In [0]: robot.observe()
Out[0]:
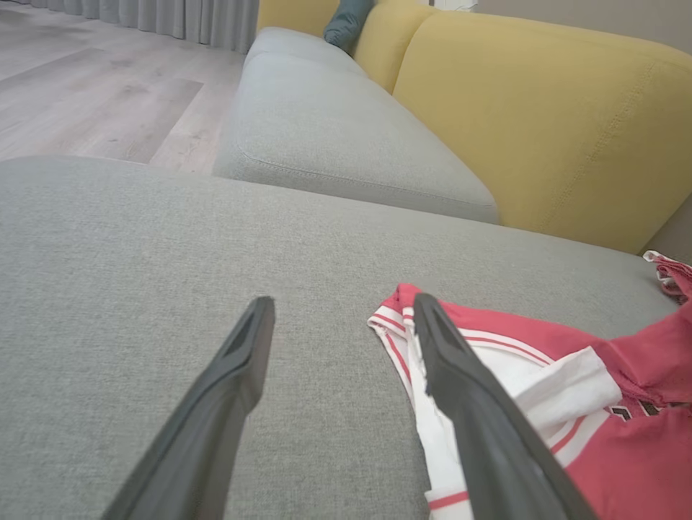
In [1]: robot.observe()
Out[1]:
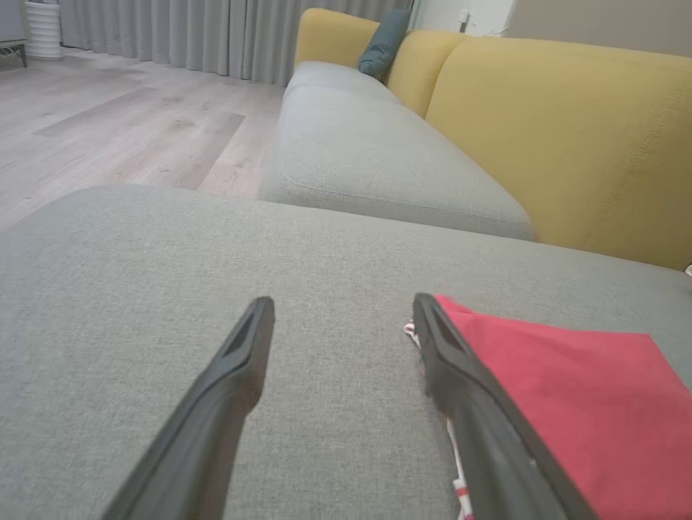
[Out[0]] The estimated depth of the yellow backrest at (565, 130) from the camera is 66.0 cm.
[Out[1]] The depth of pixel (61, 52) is 263.4 cm.
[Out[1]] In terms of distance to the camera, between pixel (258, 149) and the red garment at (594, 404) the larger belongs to pixel (258, 149).
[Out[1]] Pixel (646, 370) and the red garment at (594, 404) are 7.0 cm apart.
